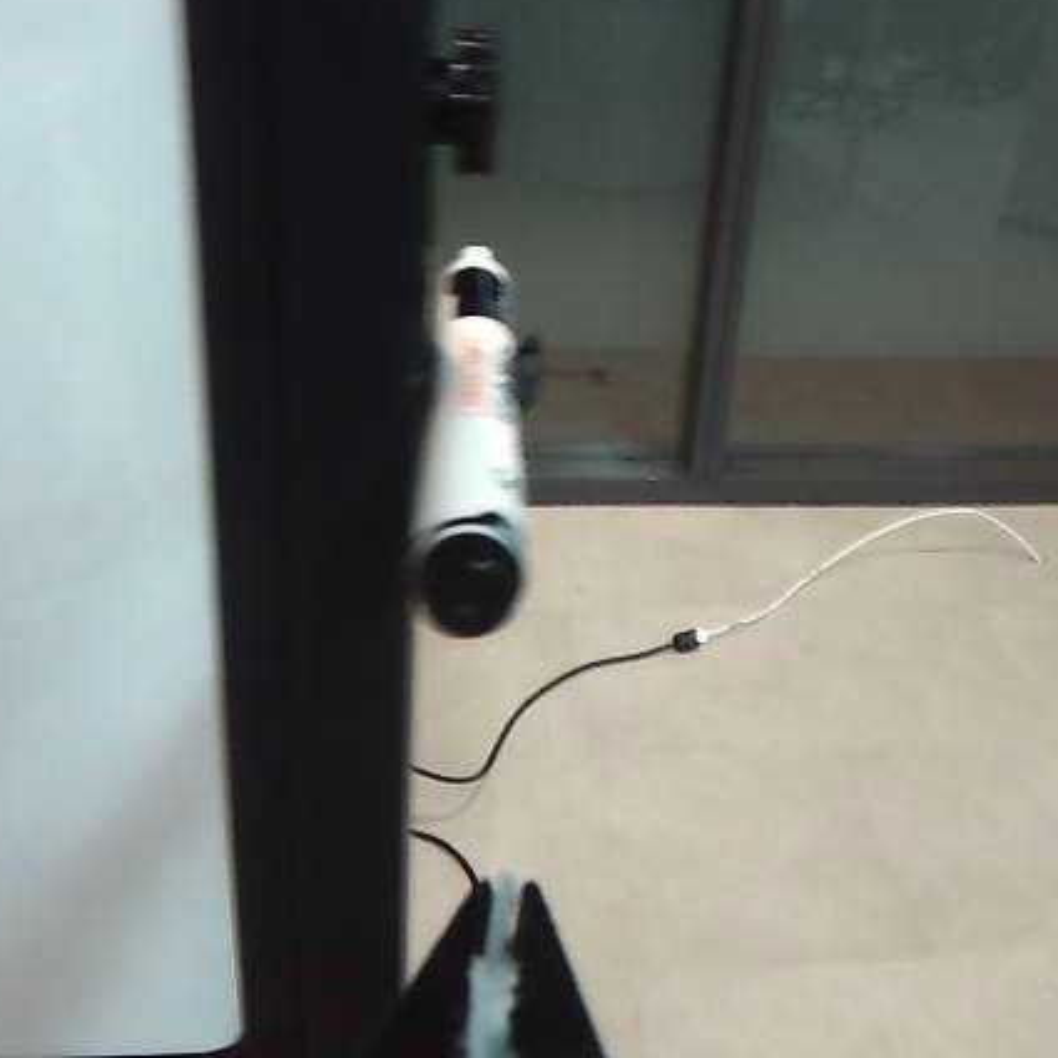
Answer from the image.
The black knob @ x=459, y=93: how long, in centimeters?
2.0
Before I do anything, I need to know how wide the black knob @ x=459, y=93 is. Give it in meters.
0.010
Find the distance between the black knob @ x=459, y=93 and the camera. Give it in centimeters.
17.1
